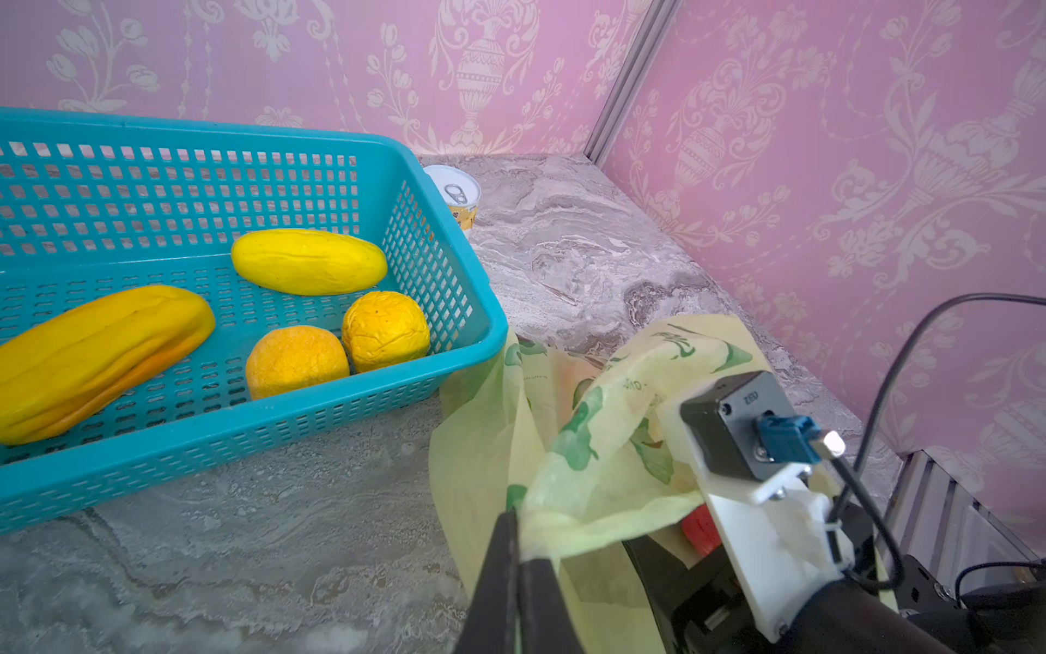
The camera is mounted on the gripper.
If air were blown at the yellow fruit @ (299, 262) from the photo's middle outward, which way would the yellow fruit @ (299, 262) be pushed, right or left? Left
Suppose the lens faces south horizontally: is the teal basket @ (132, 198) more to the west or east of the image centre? East
